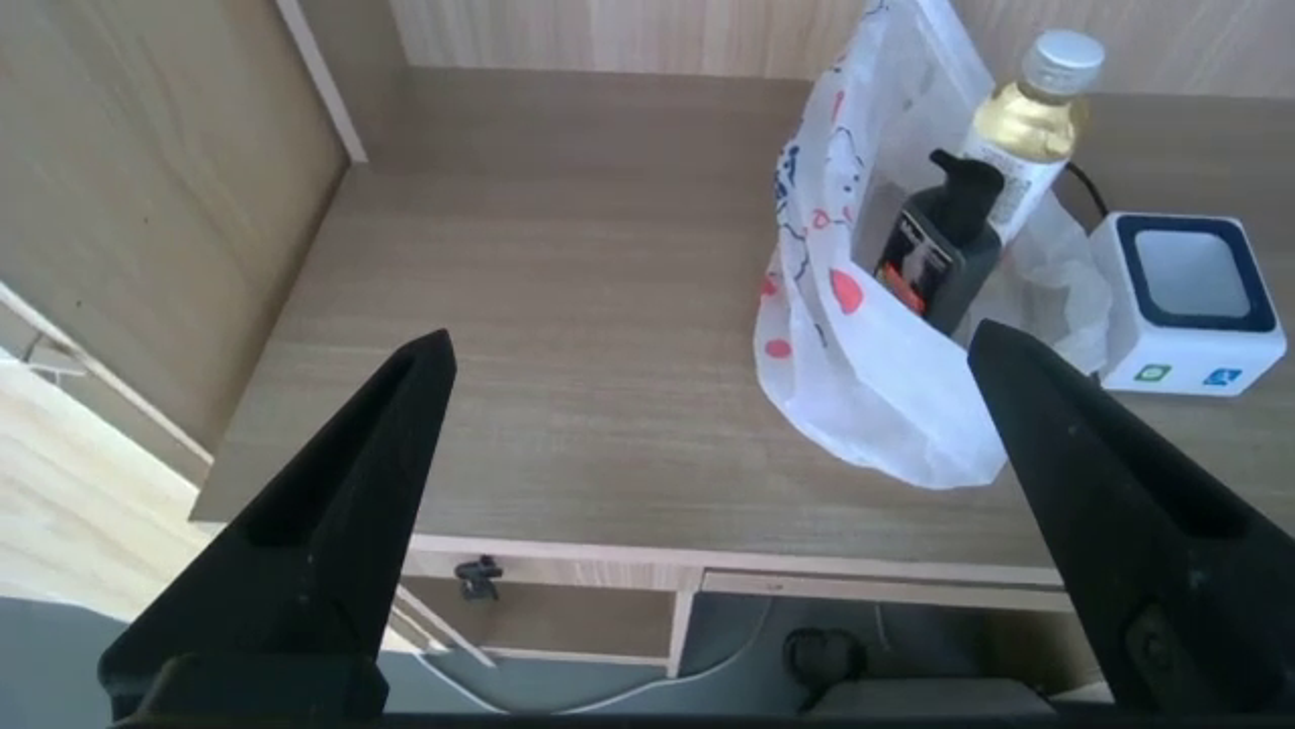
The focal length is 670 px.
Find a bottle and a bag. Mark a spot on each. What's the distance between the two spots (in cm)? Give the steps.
Bottle: at (1032, 118), depth ≈ 39.2 cm
Bag: at (865, 375), depth ≈ 39.3 cm
Offset in the image plane ≈ 18.2 cm
Depth offset = 39.3 - 39.2 = 0.1 cm
Total distance = √(offset in the image plane² + depth offset²) = √(18.2² + 0.1²) = 18.2 cm
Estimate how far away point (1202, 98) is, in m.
0.643
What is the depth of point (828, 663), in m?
1.011
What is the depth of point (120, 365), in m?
0.375
